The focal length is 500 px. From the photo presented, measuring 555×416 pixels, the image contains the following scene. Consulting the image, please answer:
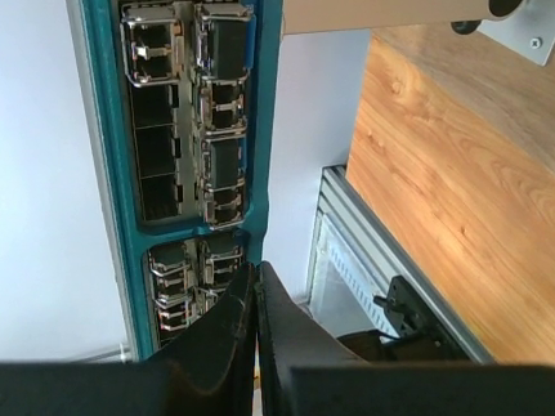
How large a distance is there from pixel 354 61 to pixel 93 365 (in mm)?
663

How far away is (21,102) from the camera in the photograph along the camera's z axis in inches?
20.88

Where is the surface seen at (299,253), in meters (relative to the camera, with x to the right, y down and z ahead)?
(0.036, 0.076, 0.857)

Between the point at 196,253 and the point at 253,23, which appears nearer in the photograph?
the point at 253,23

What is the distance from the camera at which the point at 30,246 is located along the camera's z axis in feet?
2.13

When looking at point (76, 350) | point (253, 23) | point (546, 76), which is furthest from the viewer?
point (76, 350)

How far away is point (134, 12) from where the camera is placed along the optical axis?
0.314 feet

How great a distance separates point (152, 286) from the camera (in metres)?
0.14

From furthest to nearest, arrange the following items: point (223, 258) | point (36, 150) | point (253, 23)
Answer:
point (36, 150), point (223, 258), point (253, 23)

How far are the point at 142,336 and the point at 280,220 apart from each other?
0.64 m

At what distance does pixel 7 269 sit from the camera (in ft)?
2.16

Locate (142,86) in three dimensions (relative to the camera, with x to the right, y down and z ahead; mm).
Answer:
(-30, -27, 110)

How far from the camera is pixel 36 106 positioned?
0.54m

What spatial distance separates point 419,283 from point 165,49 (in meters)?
0.52

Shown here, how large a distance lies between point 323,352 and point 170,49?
0.07m

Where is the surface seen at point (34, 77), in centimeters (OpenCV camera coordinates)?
(-26.1, -14.0, 52.0)

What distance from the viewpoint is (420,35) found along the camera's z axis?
18.47 inches

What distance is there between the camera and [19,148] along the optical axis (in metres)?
0.56

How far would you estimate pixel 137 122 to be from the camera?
115 millimetres

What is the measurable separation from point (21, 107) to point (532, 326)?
0.55 m

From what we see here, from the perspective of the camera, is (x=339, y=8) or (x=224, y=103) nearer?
(x=224, y=103)

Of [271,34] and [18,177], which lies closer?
[271,34]

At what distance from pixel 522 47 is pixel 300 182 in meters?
0.43
